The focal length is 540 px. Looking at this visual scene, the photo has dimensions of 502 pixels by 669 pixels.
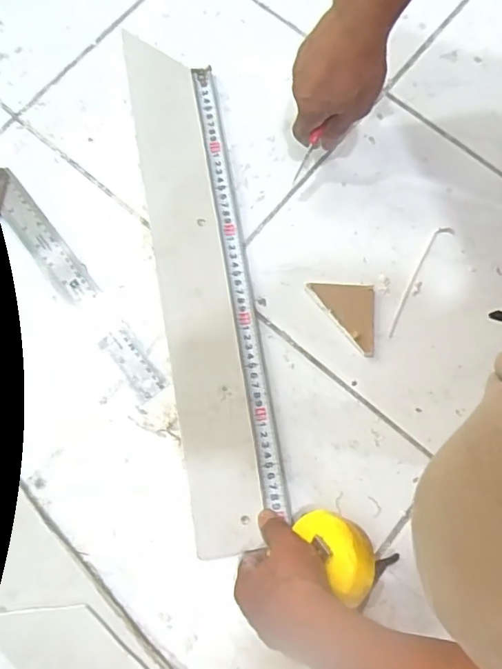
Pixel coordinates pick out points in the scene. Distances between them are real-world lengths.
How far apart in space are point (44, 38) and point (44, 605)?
1.979 ft

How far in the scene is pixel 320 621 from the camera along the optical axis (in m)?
0.37

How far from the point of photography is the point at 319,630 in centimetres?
36.6

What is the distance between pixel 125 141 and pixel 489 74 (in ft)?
1.39

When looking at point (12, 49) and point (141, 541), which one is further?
point (12, 49)

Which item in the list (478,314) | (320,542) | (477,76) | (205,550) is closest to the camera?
(320,542)

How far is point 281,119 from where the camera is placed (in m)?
0.60

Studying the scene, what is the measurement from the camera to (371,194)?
58.5 centimetres

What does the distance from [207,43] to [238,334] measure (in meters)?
0.34

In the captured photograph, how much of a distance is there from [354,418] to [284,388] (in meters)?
0.07

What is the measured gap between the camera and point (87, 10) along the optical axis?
0.63 m

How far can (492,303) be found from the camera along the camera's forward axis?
559 mm

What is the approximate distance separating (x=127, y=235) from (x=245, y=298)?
0.480ft

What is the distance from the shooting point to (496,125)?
60.5 cm

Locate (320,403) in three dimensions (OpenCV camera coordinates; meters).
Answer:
(0.069, 0.069, 0.537)

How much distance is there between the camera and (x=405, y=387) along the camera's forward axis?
1.775 feet

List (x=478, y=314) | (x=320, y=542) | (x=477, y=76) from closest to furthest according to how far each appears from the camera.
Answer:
(x=320, y=542) < (x=478, y=314) < (x=477, y=76)

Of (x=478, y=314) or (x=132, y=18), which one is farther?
(x=132, y=18)

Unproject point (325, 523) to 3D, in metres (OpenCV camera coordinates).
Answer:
(0.063, 0.160, 0.454)

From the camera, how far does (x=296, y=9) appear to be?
635mm

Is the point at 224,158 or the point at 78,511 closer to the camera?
the point at 78,511

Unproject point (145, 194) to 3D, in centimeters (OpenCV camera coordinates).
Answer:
(-11.5, -15.3, 58.7)

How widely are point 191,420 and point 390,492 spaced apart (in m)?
0.20
